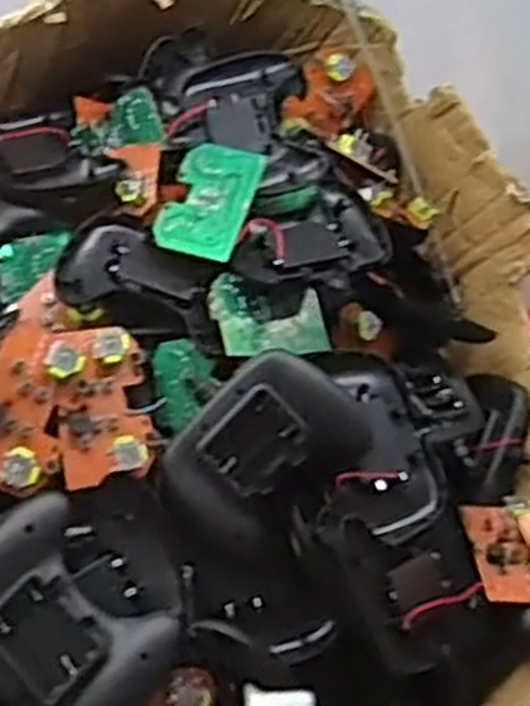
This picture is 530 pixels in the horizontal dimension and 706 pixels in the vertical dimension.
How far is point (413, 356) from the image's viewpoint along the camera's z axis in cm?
72.9

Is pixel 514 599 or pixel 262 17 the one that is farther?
pixel 262 17

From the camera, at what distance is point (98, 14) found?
27.29 inches

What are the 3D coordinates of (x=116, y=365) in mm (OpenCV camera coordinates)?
(-92, 7, 607)

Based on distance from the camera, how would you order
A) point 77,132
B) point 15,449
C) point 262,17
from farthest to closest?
1. point 262,17
2. point 77,132
3. point 15,449

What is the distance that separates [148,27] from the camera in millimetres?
744

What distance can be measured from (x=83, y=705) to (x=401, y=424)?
0.837ft

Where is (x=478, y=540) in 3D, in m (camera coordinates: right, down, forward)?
(0.137, 0.118, 0.672)

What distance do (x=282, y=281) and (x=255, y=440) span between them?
0.347 feet

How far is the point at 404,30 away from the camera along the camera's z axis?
2404 millimetres

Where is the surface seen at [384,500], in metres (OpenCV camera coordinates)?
(0.073, 0.089, 0.639)

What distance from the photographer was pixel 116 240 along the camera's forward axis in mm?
660

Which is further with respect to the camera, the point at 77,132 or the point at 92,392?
the point at 77,132

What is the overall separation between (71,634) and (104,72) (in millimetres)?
412

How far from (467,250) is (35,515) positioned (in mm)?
446

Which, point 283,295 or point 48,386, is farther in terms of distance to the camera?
point 283,295

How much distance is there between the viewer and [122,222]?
26.47 inches

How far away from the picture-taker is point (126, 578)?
1.907 ft

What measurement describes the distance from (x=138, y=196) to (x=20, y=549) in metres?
0.252

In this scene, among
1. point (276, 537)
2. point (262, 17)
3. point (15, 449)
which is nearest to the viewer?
point (15, 449)

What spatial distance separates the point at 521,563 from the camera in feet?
2.112

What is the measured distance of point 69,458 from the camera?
589mm

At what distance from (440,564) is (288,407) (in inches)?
5.84
